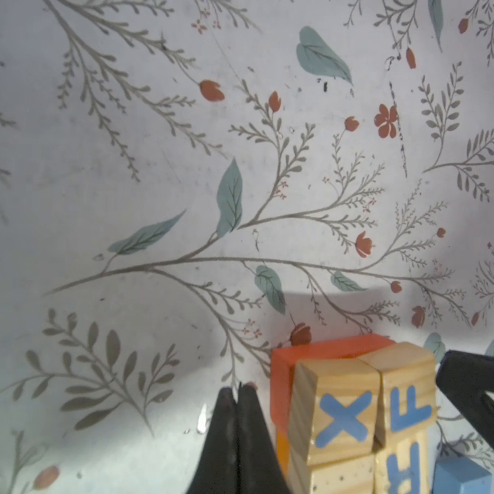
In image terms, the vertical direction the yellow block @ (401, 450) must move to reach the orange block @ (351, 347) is up.
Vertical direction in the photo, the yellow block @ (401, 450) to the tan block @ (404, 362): up.
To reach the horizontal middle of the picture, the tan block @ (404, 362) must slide left.
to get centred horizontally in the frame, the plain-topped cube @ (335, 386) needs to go left.
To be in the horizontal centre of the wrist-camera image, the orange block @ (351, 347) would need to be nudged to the left.
